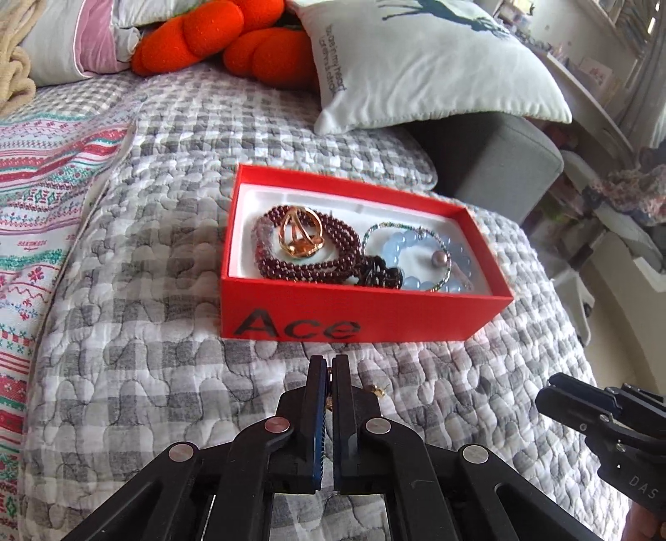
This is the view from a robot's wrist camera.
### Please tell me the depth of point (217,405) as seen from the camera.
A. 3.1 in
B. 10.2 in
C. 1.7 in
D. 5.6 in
D

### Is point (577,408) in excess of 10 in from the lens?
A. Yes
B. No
B

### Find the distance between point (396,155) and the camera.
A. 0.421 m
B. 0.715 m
A

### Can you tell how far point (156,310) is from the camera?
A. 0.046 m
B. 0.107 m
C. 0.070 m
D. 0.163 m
D

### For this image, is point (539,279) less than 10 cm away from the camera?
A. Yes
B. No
B

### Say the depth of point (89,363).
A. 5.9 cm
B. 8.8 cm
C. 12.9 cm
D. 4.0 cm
C

